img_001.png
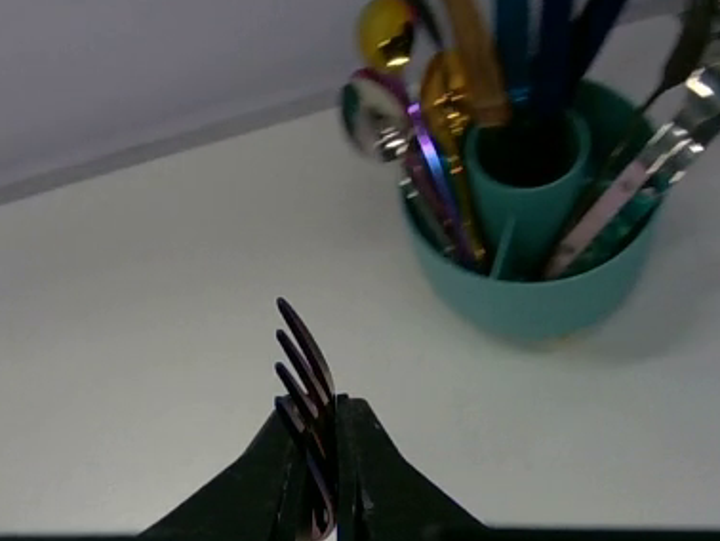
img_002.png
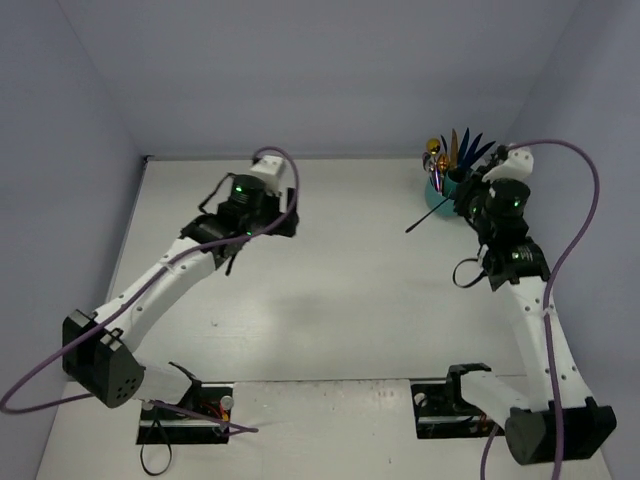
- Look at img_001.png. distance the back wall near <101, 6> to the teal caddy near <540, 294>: 372 millimeters
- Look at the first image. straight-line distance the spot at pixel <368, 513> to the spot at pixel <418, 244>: 356 millimeters
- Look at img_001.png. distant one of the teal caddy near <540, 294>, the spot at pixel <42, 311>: The spot at pixel <42, 311>
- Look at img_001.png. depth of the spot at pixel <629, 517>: 415 millimeters
